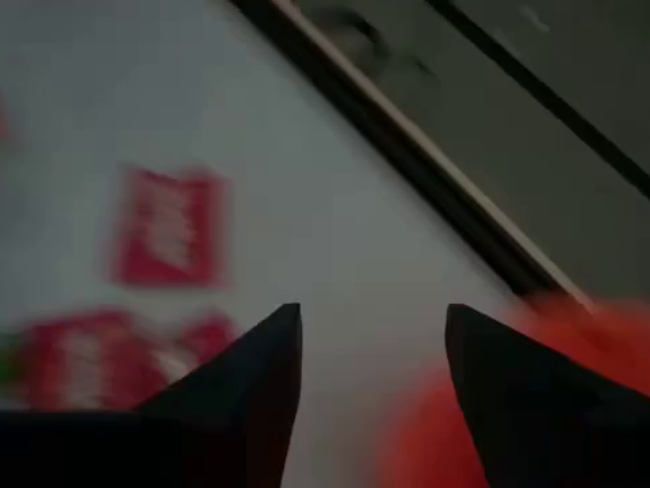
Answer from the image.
[INFO] side offset the red packet at pixel [168, 246] (mm; use signs: + is left): +129
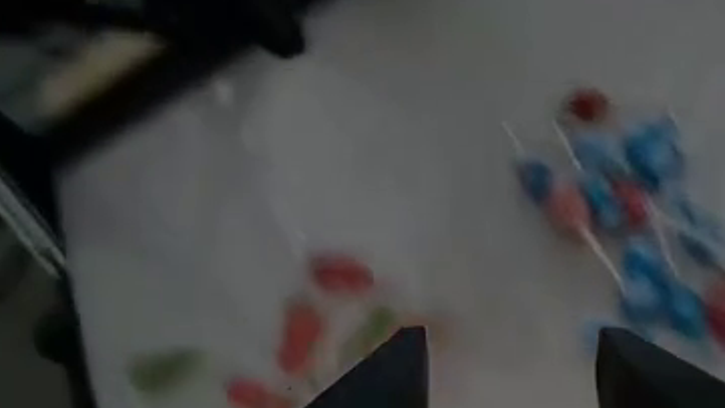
[INFO] side offset the red candy at pixel [587, 103] (mm; count left as positive): -78
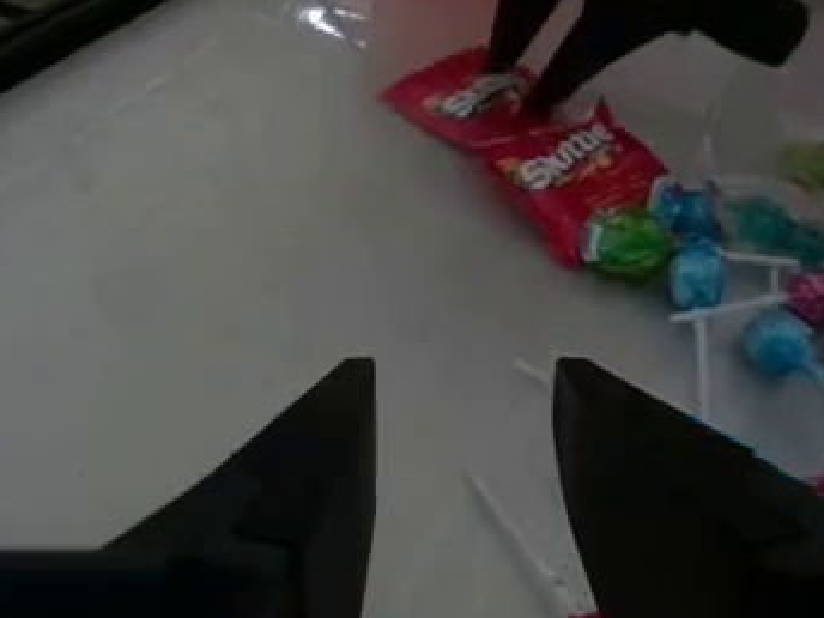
[INFO] side offset the red packet at pixel [578, 171] (mm; count left as positive): -63
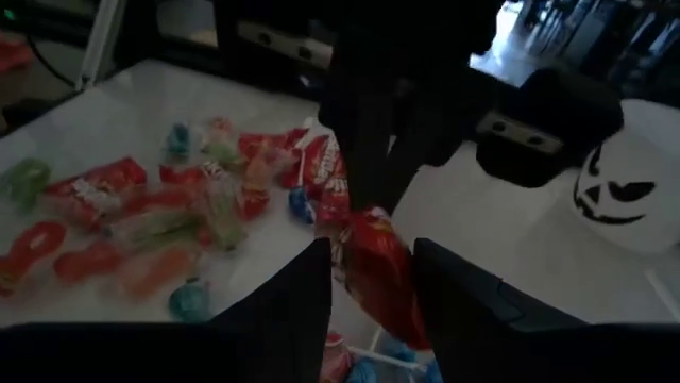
[INFO] side offset the red packet at pixel [372, 261] (mm; use signs: + is left): +2
